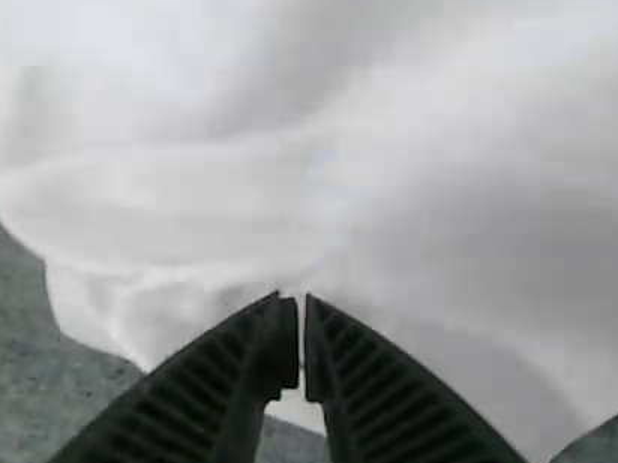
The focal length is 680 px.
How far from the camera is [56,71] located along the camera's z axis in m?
0.122

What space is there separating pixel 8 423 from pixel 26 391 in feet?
0.045

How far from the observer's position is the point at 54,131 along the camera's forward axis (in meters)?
0.128

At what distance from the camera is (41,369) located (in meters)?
0.162

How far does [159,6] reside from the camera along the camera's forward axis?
0.114 meters

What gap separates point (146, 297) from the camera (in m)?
0.147

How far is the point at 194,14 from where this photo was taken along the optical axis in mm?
114

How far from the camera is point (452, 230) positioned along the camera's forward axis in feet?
0.425

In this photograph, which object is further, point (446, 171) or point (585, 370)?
point (585, 370)

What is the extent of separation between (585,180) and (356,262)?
0.046 metres

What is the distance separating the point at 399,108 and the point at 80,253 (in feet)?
0.237

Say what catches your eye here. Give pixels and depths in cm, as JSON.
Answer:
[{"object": "white cloth", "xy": [393, 99], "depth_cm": 11.7}]

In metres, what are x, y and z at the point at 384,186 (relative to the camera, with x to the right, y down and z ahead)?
(0.014, -0.008, 0.126)

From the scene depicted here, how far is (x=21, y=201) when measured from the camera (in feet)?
0.450

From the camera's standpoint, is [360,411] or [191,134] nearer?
[360,411]

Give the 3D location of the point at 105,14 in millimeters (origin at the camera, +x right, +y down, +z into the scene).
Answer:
(-34, -36, 115)

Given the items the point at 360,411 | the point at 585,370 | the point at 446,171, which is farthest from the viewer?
the point at 585,370

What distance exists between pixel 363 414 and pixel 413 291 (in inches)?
1.69
